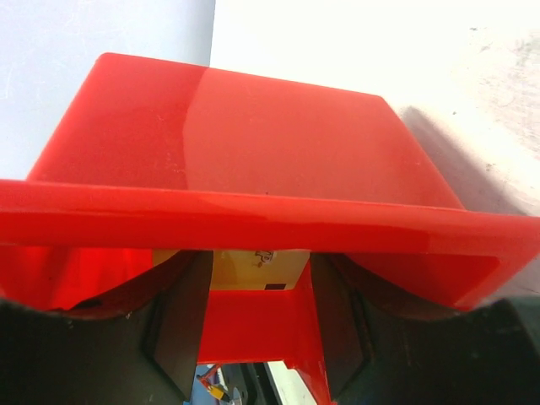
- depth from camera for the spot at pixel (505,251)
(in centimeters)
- 7.6 centimeters
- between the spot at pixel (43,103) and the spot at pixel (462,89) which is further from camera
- the spot at pixel (43,103)
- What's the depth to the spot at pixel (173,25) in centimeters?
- 47.0 centimeters
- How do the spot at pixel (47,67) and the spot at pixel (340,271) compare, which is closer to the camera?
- the spot at pixel (340,271)
